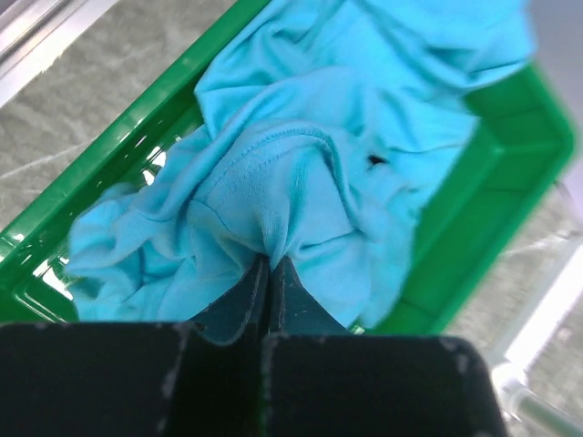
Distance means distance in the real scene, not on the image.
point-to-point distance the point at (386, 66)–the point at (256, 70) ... 9.2 cm.
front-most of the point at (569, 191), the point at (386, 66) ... The point at (386, 66).
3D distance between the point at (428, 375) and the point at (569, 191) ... 43.0 cm.
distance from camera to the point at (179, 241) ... 18.2 cm.
